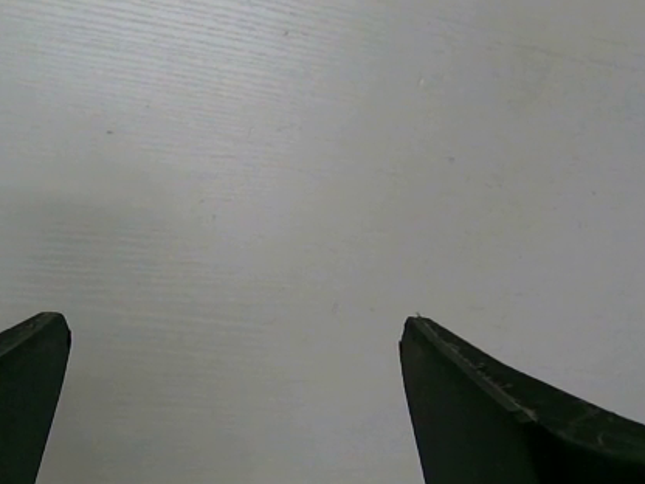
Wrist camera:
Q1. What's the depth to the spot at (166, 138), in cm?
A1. ~33.4 cm

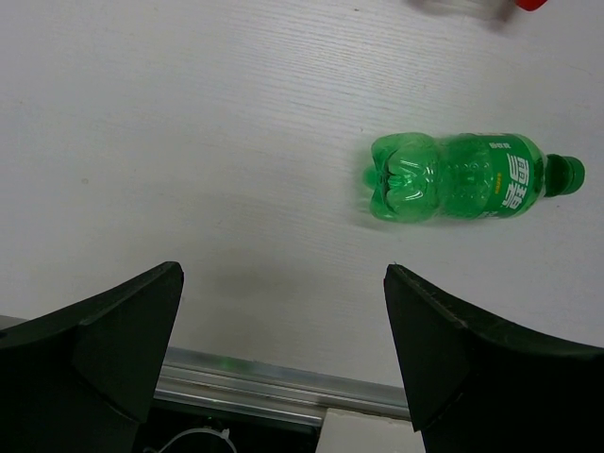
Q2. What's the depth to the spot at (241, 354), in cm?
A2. ~32.0 cm

